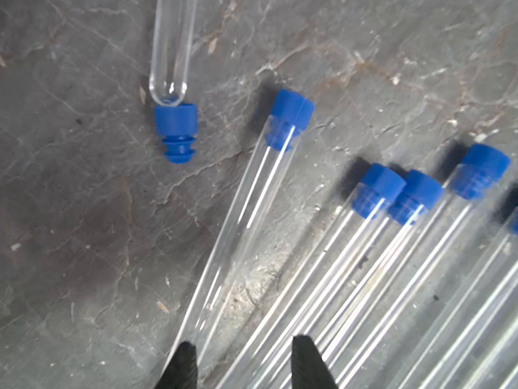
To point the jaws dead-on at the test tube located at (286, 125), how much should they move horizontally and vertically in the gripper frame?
Right: 0.018 metres, then up: 0.055 metres.

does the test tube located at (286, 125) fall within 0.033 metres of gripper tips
No.

